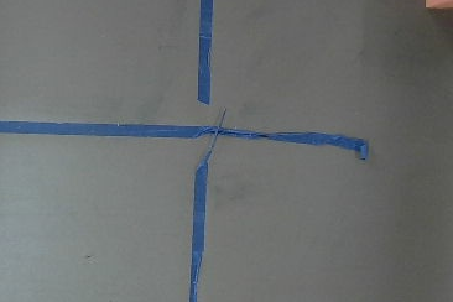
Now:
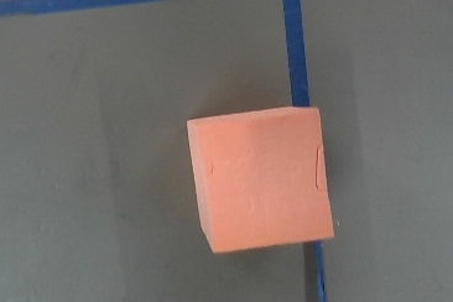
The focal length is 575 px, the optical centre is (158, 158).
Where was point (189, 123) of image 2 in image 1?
out of view
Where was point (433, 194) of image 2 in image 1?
out of view
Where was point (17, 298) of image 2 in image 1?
[283, 43]
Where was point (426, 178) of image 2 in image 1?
out of view
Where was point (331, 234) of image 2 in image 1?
out of view
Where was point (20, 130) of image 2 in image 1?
out of view
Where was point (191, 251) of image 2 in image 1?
[414, 25]
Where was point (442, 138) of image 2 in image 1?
out of view
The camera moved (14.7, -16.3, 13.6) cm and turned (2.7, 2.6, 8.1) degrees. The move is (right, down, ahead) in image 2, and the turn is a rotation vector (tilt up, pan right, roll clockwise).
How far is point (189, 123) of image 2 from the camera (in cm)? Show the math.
Same point in image 1: out of view, so can't triangulate
Depth ≈ 31.5 cm
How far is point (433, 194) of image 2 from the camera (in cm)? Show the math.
Same point in image 1: out of view, so can't triangulate
Depth ≈ 33.1 cm
